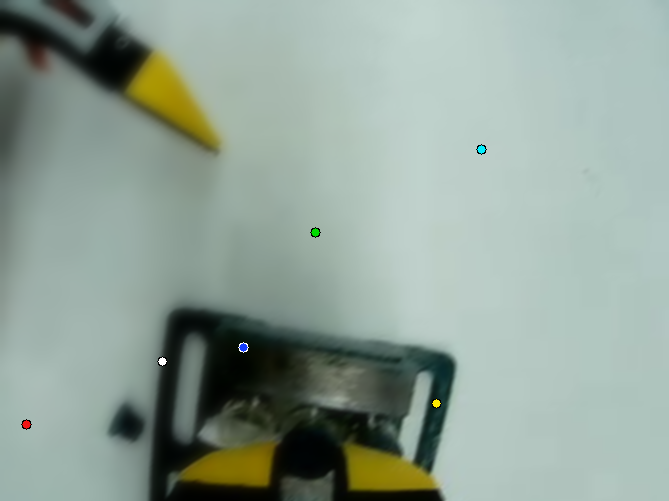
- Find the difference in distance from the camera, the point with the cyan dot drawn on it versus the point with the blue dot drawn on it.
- roughly 6.0 centimetres
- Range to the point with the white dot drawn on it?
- roughly 17.6 centimetres
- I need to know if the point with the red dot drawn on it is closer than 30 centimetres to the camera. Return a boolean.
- true
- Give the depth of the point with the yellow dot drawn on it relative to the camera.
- roughly 18.1 centimetres
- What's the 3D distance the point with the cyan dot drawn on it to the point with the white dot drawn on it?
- roughly 19.2 centimetres
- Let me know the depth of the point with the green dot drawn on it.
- roughly 19.2 centimetres
